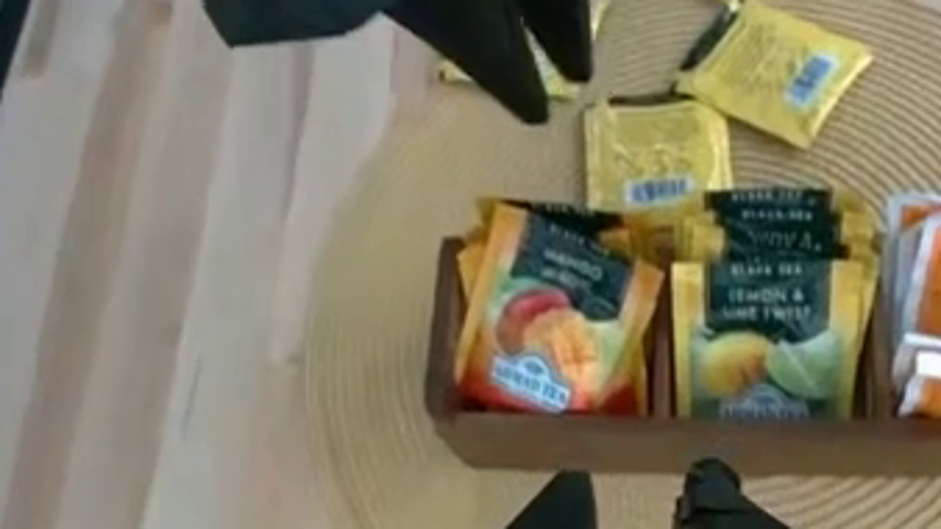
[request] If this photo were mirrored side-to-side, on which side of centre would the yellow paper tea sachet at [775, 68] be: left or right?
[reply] left
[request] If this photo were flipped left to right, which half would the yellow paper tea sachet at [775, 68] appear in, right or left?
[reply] left
